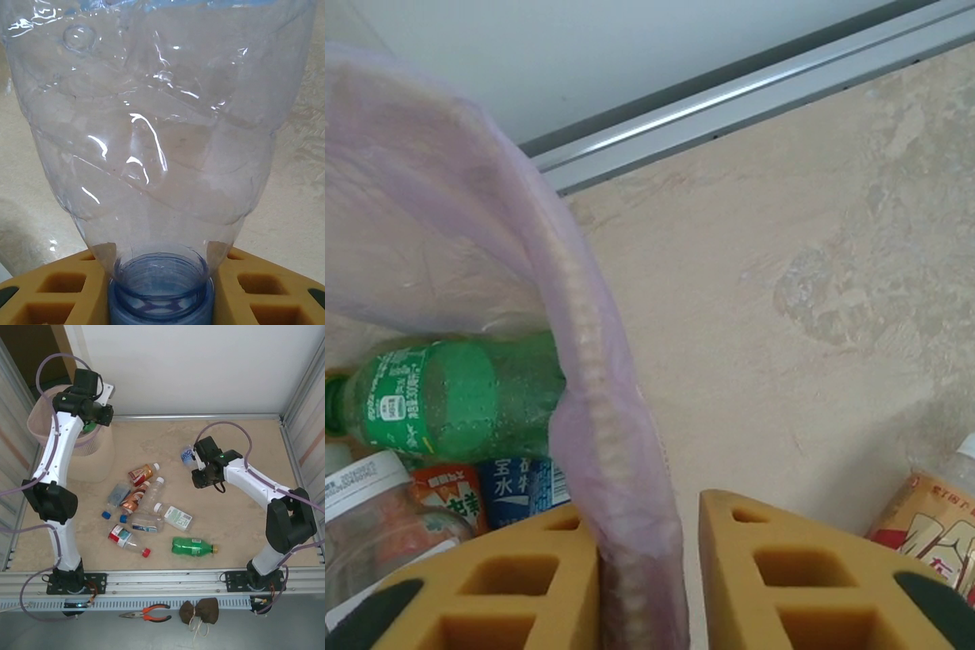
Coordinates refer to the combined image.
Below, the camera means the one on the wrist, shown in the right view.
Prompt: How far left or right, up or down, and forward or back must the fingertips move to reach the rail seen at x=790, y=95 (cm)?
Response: right: 11.2; up: 5.0; forward: 39.8

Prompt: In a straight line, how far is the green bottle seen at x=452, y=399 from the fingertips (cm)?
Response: 16.2

